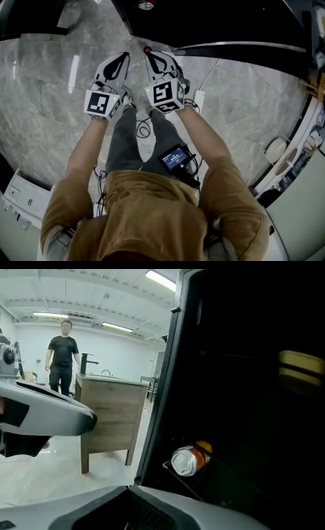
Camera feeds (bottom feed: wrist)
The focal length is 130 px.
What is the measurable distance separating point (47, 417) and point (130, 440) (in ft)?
3.440

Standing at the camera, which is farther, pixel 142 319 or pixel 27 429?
pixel 142 319

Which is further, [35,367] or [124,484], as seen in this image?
[35,367]

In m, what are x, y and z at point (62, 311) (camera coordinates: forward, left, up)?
(3.493, 3.404, 3.521)

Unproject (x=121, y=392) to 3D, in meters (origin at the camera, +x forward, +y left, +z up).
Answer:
(0.881, 0.283, 0.053)

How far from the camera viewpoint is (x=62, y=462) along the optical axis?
2.692ft

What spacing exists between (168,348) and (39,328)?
7011mm

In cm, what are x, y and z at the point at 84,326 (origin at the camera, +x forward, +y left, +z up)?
(461.9, 311.2, 325.8)

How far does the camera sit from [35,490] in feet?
1.493

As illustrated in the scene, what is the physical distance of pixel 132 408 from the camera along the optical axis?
3.197 feet

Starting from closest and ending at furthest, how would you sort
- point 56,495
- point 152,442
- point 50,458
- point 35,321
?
1. point 152,442
2. point 56,495
3. point 50,458
4. point 35,321

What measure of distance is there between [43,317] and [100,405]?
635.8 cm

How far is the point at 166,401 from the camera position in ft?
0.905

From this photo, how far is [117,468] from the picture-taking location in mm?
1007

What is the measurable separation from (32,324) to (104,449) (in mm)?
6755

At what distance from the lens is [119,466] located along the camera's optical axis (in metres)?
1.044

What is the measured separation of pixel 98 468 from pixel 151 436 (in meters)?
0.971

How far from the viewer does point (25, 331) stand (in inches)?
133.20

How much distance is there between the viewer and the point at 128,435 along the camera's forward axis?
1010mm

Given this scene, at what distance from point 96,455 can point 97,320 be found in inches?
217.10

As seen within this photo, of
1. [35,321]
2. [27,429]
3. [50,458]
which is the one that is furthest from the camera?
[35,321]

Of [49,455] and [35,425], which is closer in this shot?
[35,425]

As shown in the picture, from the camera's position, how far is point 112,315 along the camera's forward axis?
4309 millimetres
